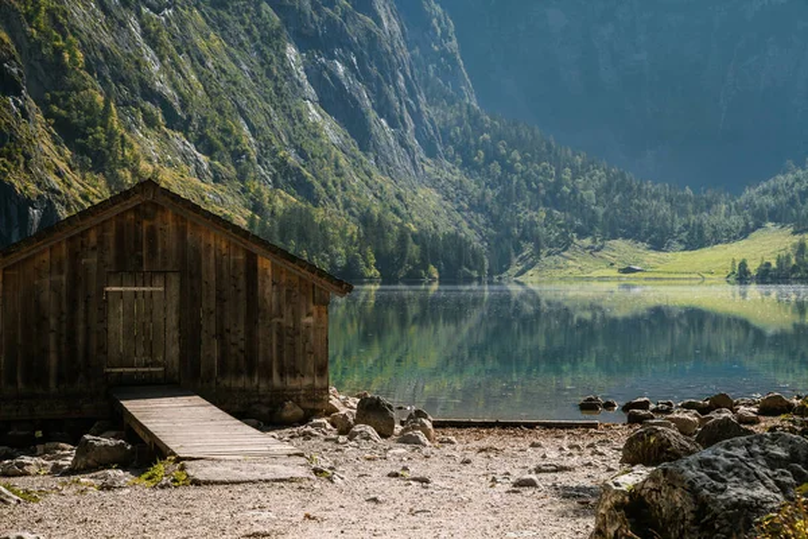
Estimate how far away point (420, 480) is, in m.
14.289
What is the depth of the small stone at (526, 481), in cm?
1409.0
